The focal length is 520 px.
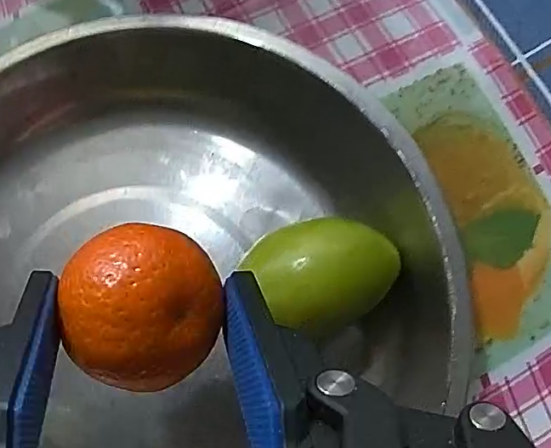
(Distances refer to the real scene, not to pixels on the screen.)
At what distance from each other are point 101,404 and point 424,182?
137 millimetres

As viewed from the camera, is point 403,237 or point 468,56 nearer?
point 403,237

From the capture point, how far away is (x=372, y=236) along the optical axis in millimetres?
165

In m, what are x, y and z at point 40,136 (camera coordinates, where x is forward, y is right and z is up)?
(0.203, -0.099, 0.036)

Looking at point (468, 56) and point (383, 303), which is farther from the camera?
point (468, 56)

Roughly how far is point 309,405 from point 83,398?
0.129 meters

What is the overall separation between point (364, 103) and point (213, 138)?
0.064 metres

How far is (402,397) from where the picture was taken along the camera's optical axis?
0.164 m

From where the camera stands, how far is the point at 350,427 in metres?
0.077

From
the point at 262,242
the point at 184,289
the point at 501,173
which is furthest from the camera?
the point at 501,173

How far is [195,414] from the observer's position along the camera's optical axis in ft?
0.585

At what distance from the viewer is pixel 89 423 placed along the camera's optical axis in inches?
7.01

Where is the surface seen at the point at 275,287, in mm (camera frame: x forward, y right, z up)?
(159, 0, -19)

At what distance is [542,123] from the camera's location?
7.93 inches

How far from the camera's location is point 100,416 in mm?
179

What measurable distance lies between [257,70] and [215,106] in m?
0.024

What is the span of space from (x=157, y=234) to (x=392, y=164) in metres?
0.088

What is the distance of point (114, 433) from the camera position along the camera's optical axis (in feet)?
0.580

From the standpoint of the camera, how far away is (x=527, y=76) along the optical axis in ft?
0.681

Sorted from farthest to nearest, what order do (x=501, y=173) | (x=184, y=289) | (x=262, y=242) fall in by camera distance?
(x=501, y=173) → (x=262, y=242) → (x=184, y=289)

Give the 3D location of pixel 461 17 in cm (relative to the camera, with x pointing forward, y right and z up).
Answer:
(21.7, 9.0, 8.9)

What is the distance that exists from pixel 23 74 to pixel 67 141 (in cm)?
3.5

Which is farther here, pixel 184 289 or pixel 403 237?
pixel 403 237
